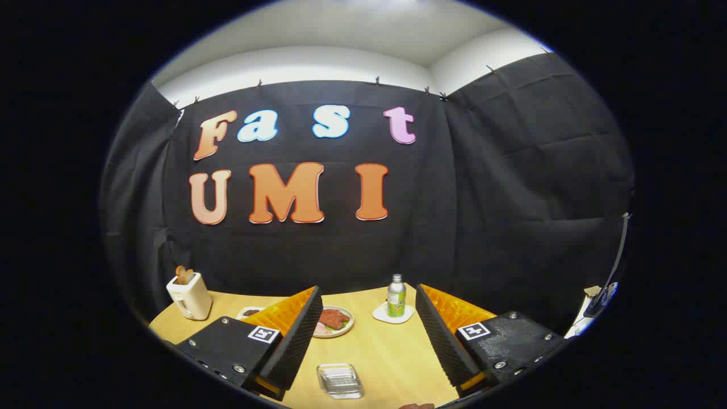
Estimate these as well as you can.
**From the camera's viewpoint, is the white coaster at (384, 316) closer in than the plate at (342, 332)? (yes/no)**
No.

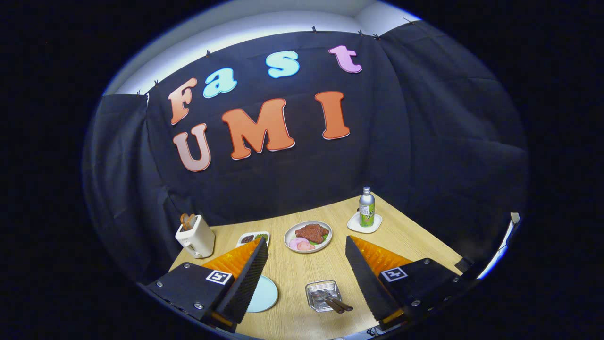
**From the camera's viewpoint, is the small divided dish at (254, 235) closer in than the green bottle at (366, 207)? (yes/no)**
No.

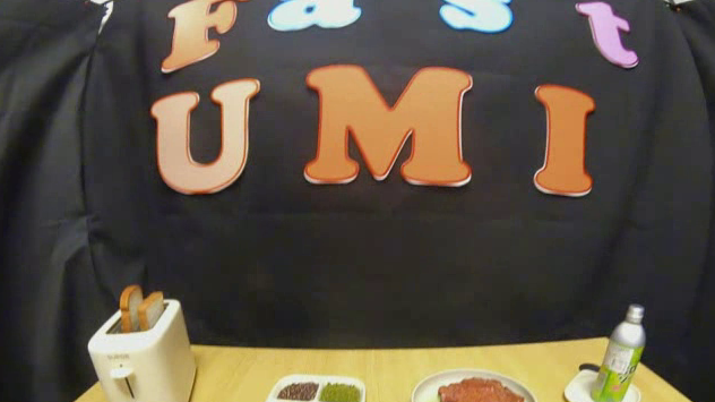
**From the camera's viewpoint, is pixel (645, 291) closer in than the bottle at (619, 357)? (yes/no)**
No.

